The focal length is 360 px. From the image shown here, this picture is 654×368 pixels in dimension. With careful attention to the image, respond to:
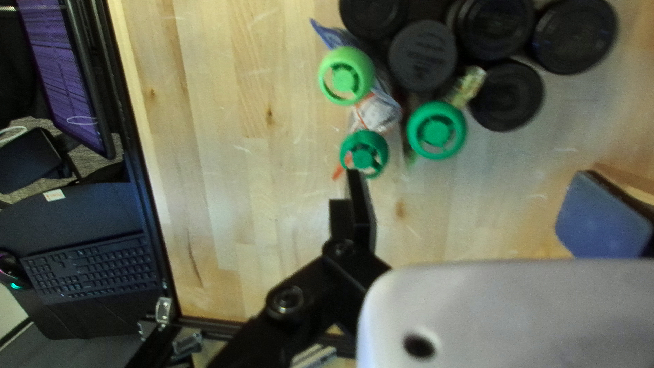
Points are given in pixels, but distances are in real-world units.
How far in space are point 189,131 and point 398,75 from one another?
0.263 metres

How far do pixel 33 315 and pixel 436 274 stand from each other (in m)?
1.190

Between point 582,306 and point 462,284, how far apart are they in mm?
24

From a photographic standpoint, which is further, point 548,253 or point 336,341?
point 336,341

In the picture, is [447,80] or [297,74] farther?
[297,74]

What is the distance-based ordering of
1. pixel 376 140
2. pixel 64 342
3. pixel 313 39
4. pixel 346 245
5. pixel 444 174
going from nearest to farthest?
pixel 346 245 → pixel 376 140 → pixel 313 39 → pixel 444 174 → pixel 64 342

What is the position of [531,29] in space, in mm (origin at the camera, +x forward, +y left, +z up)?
(211, -125, 88)

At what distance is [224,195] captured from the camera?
0.431 metres

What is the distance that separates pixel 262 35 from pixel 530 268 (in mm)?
324

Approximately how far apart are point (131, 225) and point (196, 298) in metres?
0.330

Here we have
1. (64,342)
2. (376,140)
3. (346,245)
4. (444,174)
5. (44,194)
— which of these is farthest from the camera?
(64,342)

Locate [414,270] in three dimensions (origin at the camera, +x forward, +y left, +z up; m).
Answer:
(0.093, -0.025, -0.024)

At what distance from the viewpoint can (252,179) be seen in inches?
16.34

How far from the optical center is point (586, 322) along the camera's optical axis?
0.231 feet

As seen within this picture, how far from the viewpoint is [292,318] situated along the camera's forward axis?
3.91 inches

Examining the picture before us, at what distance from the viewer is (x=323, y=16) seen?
33.1 centimetres

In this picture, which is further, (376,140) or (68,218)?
(68,218)

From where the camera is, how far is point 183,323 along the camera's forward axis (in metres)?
0.518

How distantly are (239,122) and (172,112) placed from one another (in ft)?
0.256

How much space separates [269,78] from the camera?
1.193ft

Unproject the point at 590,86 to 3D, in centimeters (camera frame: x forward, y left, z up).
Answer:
(31.3, -23.7, 8.1)

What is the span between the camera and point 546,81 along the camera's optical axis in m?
0.318

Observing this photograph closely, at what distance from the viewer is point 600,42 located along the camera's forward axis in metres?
0.209
